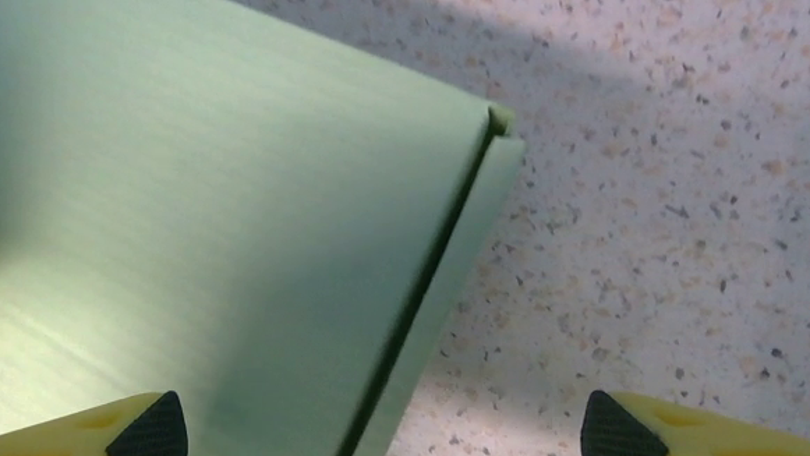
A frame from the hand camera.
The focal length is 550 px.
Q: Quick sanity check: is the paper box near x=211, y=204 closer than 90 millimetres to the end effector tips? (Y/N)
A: Y
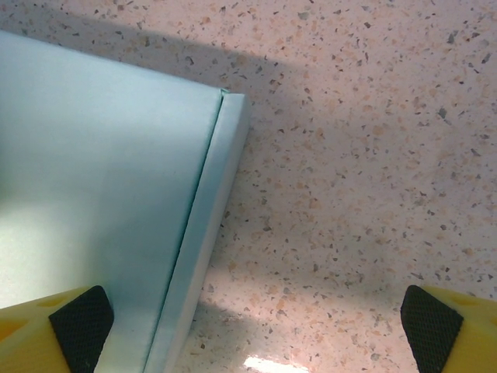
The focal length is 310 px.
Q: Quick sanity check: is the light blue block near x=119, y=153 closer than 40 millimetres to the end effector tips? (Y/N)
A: N
